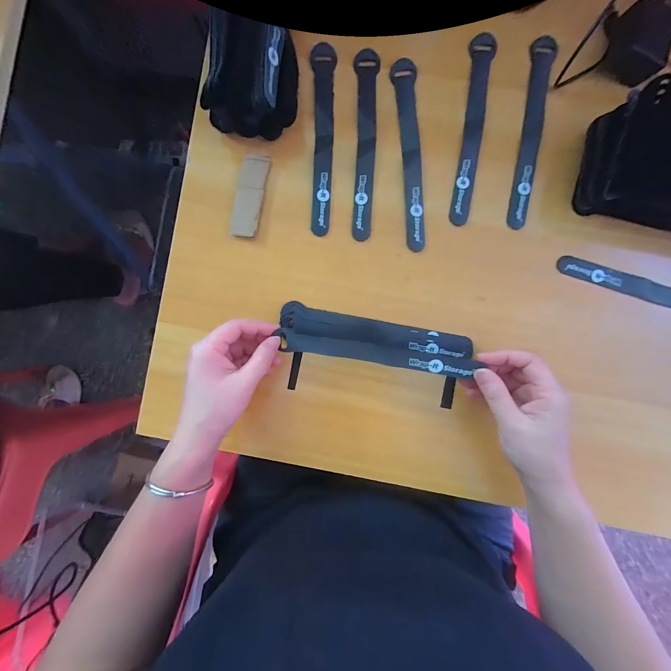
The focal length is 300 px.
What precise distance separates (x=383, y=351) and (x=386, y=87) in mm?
295

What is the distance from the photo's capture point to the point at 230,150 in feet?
1.08

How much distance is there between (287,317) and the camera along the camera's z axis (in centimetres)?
31.4

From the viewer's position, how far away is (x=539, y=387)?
248 millimetres

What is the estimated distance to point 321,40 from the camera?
1.115ft

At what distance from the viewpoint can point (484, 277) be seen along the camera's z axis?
315 millimetres

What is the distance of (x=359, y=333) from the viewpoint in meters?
0.31

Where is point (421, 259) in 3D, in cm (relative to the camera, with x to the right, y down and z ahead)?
(9.1, -8.1, 31.8)

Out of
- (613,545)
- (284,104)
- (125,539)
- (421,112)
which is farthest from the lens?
(613,545)

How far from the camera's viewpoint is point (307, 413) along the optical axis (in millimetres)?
318

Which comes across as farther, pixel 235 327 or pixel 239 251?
pixel 239 251

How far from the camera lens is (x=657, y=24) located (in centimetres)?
31.9

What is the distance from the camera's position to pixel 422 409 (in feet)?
1.04

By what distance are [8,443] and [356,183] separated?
2.284 feet

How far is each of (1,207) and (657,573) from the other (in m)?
1.97

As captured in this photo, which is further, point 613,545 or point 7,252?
point 613,545

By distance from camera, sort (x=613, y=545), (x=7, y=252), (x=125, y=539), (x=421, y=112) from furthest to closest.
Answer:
(x=613, y=545), (x=7, y=252), (x=421, y=112), (x=125, y=539)

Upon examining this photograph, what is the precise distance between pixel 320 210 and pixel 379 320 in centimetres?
13.5

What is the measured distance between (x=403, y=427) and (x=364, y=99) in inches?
14.28

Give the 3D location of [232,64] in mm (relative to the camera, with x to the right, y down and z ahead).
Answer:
(-98, -257, 285)

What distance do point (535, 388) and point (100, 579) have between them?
14.89 inches

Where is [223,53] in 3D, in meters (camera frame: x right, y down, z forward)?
(-0.105, -0.265, 0.282)

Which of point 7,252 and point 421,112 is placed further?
point 7,252
